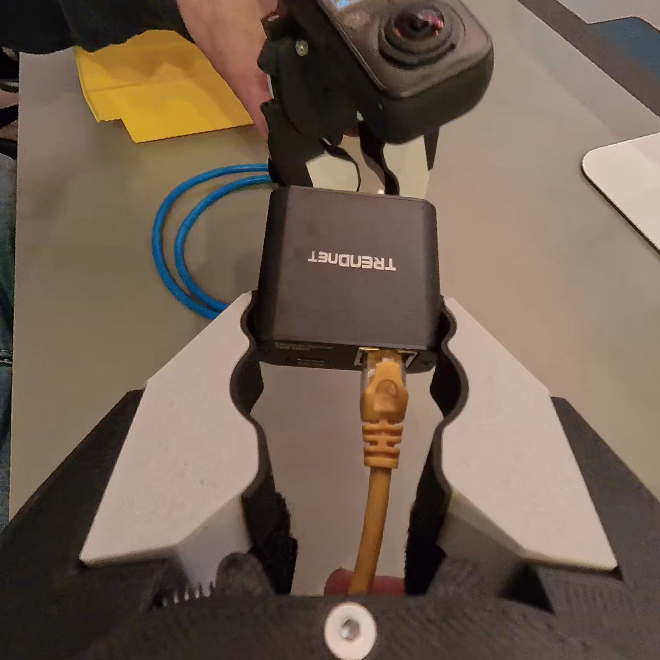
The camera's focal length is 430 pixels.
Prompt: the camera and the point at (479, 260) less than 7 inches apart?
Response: Nope

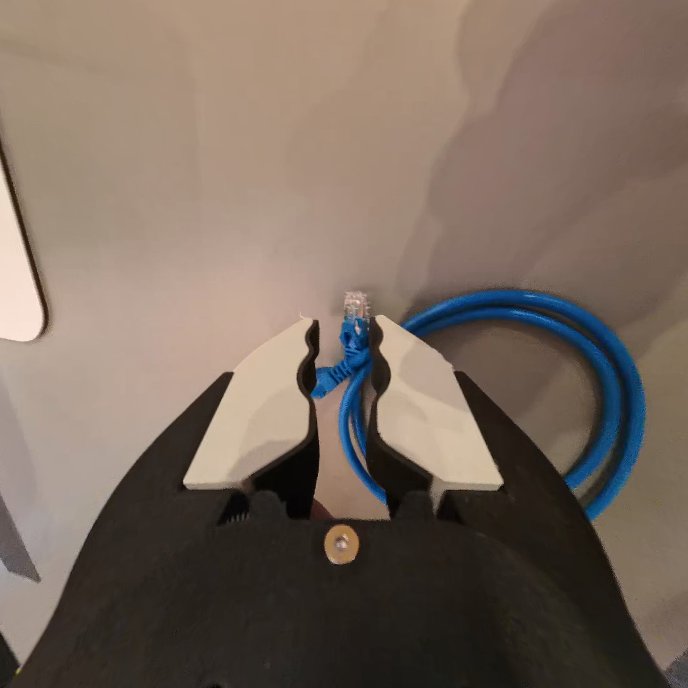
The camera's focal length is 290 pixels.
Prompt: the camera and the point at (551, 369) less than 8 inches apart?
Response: Yep

